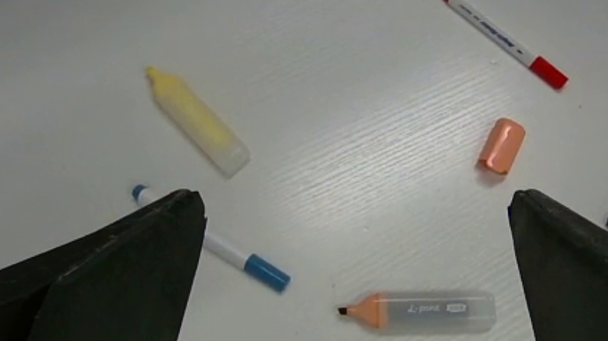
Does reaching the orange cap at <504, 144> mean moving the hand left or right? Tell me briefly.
From what I can see, right.
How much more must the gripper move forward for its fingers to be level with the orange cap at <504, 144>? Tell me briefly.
Looks like 175mm.
